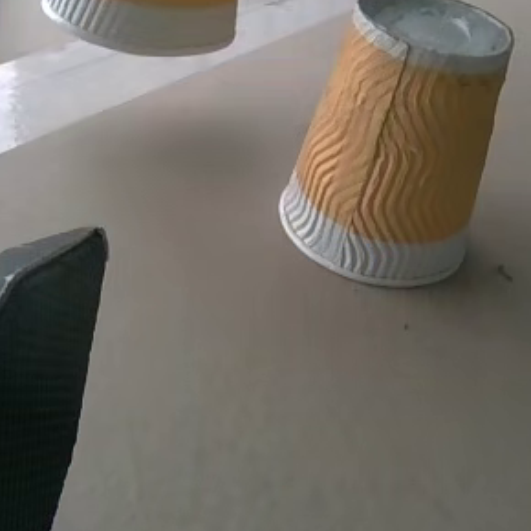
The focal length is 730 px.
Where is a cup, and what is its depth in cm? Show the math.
Pixel: (379, 195)
Opposite edges: (317, 111), (482, 166)
Size in the image = sqrt((482 - 317)^2 + (166 - 111)^2) = 174 px
True size: about 5.5 cm
Depth = focal length * true size / size in the image = 730 * 5.5 / 174 = 23.1 cm
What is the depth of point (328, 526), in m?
0.167
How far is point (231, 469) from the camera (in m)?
0.174
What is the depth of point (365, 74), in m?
0.215
